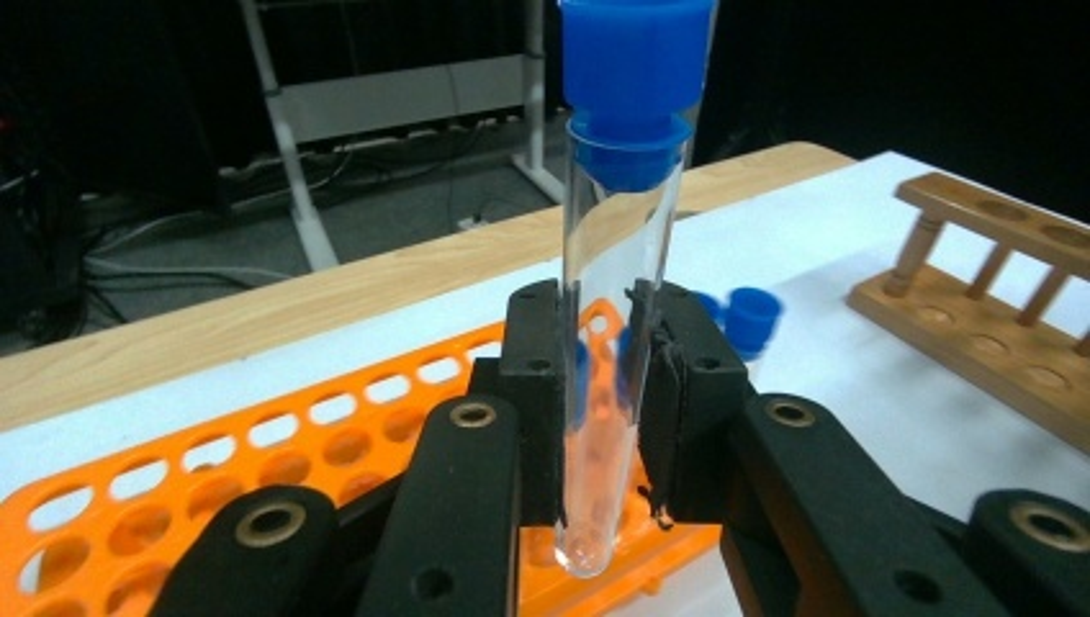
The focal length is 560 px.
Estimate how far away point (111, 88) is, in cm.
132.8
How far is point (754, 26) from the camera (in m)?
1.26
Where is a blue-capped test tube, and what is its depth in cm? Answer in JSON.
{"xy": [633, 39], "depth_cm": 4.7}
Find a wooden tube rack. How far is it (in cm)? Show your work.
Location: (1024, 361)
Endpoints: (959, 375), (1057, 217)
Size in pixels = sqrt((1057 - 959)**2 + (375 - 217)**2) = 186 px
True size ~ 9.1 cm
Depth = focal length * true size / size in pixels = 560 * 9.1 / 186 = 27.4 cm
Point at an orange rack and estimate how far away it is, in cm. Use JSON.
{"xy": [101, 525], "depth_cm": 18.1}
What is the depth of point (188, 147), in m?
1.35
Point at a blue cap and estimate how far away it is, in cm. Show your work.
Location: (754, 309)
Endpoints: (753, 289), (753, 358)
Size in pixels = 358 - 289 = 69 px
True size ~ 2.1 cm
Depth = focal length * true size / size in pixels = 560 * 2.1 / 69 = 17.0 cm
